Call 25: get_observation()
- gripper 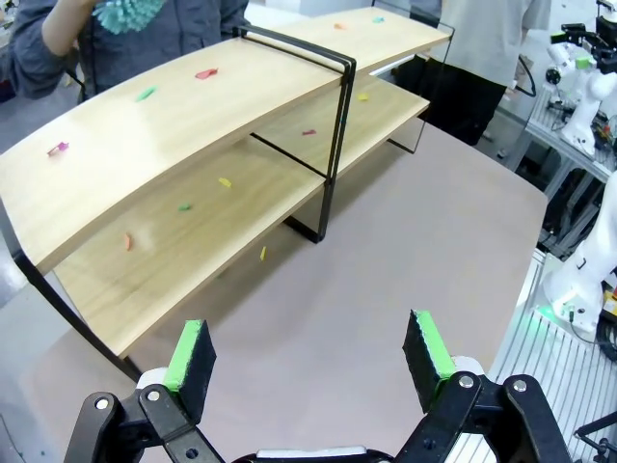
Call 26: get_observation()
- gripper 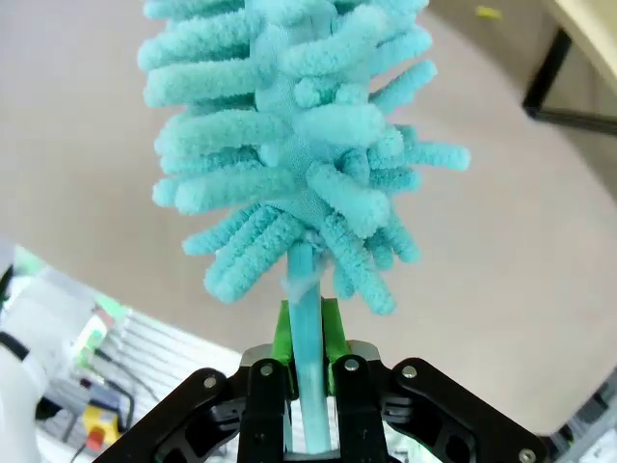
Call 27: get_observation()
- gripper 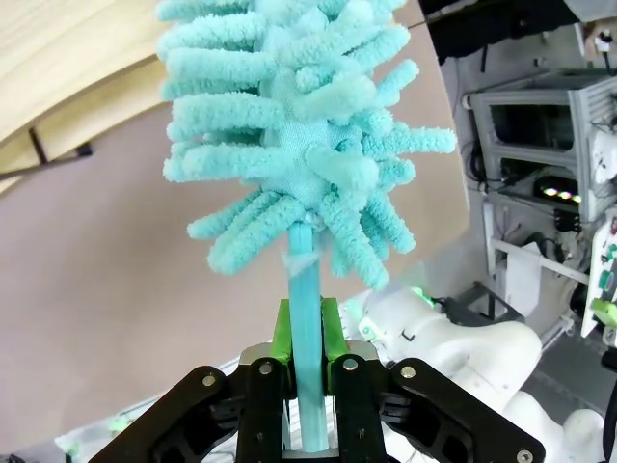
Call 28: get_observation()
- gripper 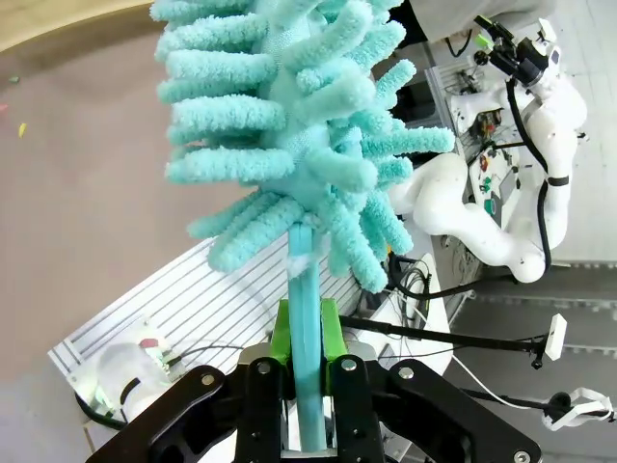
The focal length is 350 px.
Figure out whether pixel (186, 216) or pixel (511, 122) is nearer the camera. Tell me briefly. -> Going with pixel (186, 216).
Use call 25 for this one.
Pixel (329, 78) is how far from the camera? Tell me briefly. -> Pixel (329, 78) sits about 397 mm away.
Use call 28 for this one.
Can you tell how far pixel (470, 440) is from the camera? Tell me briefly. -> About 75 mm from the camera.
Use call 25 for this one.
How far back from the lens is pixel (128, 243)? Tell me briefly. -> Around 427 mm.
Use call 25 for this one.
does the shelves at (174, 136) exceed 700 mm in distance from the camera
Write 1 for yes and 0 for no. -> 0
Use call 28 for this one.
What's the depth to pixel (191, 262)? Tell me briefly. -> Pixel (191, 262) sits about 779 mm away.
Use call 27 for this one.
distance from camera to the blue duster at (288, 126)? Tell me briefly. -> It's about 97 mm away.
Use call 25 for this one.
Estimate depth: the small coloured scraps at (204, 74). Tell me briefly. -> Roughly 375 mm.
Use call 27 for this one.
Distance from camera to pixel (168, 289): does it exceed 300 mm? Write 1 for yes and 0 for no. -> 1
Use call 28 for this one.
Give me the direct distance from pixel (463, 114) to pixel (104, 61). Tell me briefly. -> approx 1825 mm
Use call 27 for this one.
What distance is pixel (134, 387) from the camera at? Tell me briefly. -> Somewhere near 517 mm.
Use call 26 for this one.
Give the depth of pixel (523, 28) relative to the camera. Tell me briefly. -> Somewhere near 269 mm.
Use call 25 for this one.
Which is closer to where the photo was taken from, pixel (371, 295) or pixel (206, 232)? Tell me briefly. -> Pretty sure it's pixel (206, 232).
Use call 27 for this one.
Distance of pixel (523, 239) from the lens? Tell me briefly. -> Around 2120 mm.
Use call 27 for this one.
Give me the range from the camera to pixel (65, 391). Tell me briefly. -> It's roughly 470 mm from the lens.
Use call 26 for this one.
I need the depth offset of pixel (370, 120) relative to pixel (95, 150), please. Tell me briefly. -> That's about -198 mm.
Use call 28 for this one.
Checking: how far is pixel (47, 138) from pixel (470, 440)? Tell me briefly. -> I'd say 627 mm.
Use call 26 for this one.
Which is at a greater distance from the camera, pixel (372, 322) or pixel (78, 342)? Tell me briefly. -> Looks like pixel (78, 342).
